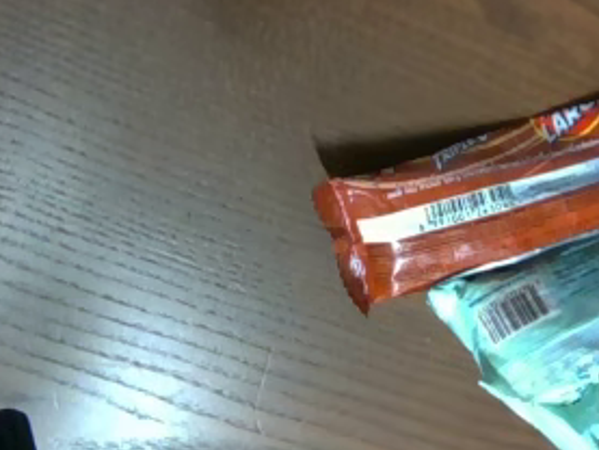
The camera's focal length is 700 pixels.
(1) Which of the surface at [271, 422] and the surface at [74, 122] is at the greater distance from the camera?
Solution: It would be the surface at [271, 422].
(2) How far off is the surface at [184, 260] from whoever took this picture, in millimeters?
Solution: The surface at [184, 260] sits about 252mm away.
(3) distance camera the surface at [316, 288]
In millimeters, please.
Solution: It's 262mm away.
